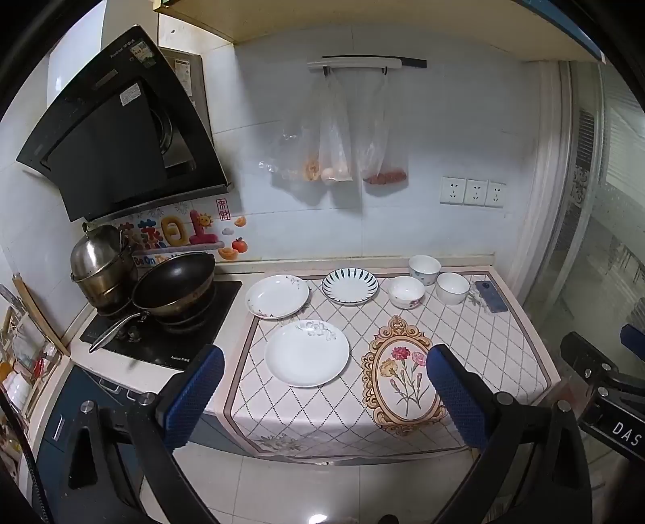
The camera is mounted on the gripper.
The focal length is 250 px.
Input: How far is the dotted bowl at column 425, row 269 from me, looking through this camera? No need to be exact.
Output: About 0.79 m.
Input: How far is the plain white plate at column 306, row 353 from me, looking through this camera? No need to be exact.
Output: About 0.61 m.
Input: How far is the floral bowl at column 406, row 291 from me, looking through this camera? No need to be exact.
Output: About 0.73 m.
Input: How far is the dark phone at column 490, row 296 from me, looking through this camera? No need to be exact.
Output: About 0.70 m.
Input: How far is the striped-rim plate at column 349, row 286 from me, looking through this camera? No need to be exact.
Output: About 0.82 m.
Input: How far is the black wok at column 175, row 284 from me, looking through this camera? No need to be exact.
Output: About 0.77 m.
